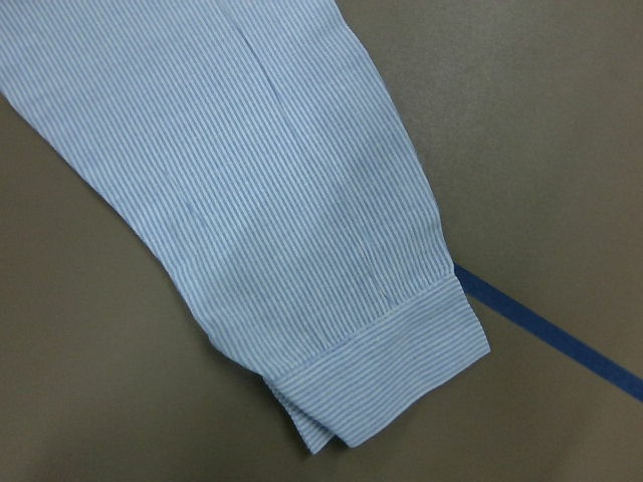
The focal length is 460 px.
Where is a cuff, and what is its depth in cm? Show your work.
Location: (360, 384)
Opposite edges: (308, 416), (475, 316)
Size in the image = √((475 − 308)² + (416 − 316)²) = 195 px
Real size ≈ 9.1 cm
Depth = focal length × real size ÷ size in the image = 460 × 9.1 ÷ 195 = 21.5 cm
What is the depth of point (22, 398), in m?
0.20
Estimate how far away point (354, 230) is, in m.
0.22
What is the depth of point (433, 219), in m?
0.22
